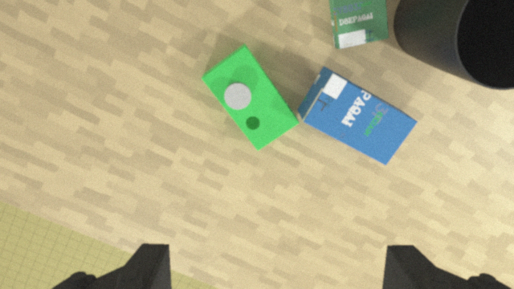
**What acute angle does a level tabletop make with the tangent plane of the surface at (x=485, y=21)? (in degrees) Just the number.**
87

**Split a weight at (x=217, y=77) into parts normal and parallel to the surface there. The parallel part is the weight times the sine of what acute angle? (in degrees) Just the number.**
0

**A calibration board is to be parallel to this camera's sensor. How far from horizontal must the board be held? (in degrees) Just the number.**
21

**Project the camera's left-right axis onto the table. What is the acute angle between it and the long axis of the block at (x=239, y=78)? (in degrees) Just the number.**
55

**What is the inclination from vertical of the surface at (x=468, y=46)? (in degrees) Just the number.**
3

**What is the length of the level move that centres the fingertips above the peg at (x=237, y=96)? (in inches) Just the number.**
1

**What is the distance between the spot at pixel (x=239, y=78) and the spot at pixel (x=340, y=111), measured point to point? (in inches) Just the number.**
4

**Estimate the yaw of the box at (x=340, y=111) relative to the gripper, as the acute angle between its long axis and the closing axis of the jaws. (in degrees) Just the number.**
28

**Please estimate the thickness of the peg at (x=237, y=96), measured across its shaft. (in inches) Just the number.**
1

